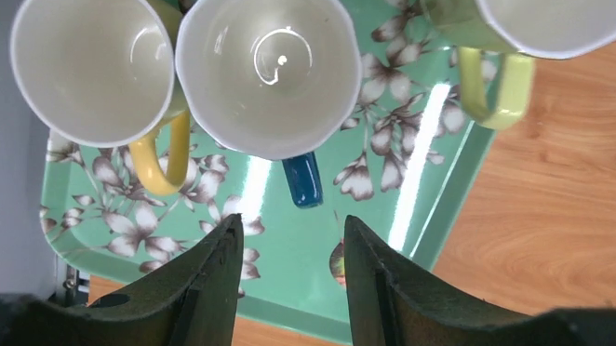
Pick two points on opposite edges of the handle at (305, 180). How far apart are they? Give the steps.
Physical size ≈ 1.7 cm
Edges: (288, 185), (319, 177)
Size in the image = √((319 - 288)² + (185 - 177)²) = 32 px
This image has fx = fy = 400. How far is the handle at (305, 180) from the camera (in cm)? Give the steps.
Depth = focal length × physical size / size in the image = 400 × 1.7 / 32 = 21.2 cm
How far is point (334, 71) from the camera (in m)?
0.212
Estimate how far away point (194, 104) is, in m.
0.182
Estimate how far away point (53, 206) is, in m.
0.315
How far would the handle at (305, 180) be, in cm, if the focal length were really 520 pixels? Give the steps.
Depth = focal length × physical size / size in the image = 520 × 1.7 / 32 = 27.6 cm
